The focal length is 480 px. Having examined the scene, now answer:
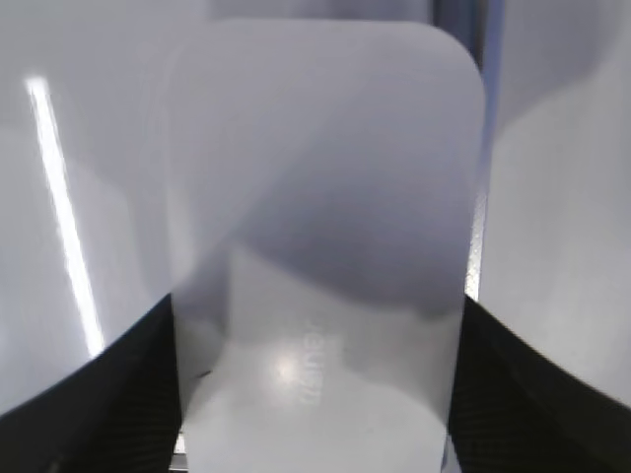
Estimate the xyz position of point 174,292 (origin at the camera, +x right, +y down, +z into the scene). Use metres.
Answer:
(-0.030, 0.015, 0.102)

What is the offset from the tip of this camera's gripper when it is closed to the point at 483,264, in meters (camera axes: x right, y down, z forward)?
(0.059, -0.009, 0.050)

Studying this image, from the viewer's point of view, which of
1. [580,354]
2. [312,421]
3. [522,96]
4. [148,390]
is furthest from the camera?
[580,354]

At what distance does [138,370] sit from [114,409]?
0.011m

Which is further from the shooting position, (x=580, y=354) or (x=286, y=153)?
(x=580, y=354)

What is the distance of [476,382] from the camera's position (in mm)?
93

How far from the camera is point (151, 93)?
0.509 feet

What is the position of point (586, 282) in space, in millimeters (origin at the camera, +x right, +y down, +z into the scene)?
(94, 22, 171)

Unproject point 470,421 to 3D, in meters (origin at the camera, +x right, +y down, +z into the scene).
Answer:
(0.030, 0.040, 0.096)

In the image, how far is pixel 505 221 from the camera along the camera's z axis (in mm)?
164

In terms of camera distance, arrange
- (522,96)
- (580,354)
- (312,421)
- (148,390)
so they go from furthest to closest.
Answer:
(580,354) → (522,96) → (312,421) → (148,390)

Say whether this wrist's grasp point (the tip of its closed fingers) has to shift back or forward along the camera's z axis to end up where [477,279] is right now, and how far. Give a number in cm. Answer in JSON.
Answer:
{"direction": "forward", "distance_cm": 4.8}

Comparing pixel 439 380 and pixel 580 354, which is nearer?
pixel 439 380

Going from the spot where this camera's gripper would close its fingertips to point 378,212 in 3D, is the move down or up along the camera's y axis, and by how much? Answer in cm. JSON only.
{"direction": "up", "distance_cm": 2.7}

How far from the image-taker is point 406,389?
0.108 meters

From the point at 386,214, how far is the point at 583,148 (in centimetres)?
9.2

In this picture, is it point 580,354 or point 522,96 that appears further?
point 580,354

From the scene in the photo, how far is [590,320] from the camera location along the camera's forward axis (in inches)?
6.94

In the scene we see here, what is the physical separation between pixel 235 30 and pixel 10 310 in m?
0.164

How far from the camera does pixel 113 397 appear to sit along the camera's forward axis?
74mm

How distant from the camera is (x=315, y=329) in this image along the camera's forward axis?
0.339 feet

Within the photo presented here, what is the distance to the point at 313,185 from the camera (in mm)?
95

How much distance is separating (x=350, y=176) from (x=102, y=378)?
2.21 inches

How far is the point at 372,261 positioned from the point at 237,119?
1.53 inches

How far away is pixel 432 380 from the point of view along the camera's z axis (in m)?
0.107

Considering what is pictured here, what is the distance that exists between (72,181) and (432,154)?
0.429ft

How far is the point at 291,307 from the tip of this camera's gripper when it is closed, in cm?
2.1
